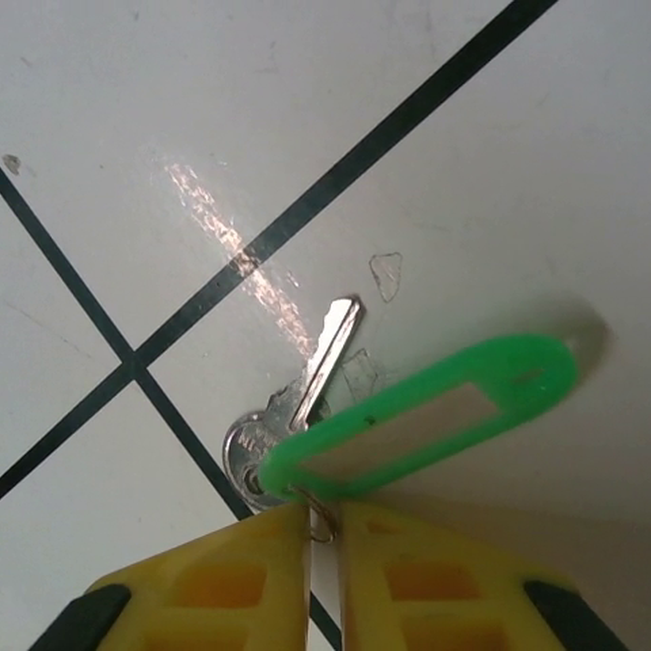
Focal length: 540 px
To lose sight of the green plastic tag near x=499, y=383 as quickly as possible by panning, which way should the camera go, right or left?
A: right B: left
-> B
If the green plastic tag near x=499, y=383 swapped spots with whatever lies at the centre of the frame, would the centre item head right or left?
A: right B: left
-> A
